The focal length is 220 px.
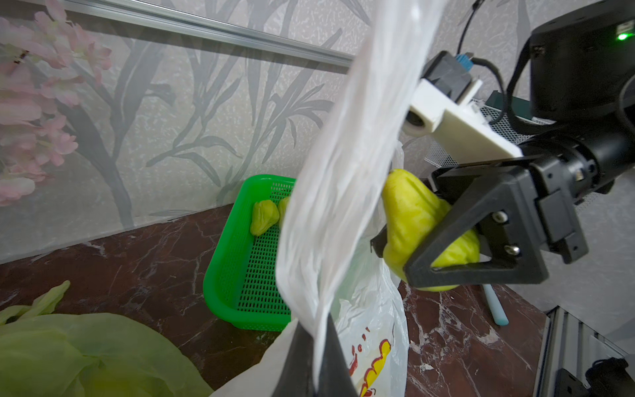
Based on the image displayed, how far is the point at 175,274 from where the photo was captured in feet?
1.43

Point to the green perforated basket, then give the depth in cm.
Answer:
[220,275], 36.3 cm

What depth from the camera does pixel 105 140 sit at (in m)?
0.41

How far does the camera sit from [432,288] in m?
0.15

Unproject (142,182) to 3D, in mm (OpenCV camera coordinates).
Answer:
(-383, -30, 489)

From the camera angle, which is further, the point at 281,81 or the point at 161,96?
the point at 281,81

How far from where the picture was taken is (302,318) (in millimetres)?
81

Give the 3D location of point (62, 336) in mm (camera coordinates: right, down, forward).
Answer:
(-224, 115, 196)

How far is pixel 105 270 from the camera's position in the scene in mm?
413

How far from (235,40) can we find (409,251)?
1.610ft

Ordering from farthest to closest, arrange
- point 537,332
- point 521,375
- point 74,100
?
point 537,332 > point 521,375 > point 74,100

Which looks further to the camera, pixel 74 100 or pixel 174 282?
pixel 174 282

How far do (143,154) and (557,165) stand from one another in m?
0.61

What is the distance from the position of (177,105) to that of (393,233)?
50.3cm

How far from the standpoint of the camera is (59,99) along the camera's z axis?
22.4cm

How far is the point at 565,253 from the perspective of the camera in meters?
0.14

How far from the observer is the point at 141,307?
1.245ft

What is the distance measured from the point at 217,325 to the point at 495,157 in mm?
442
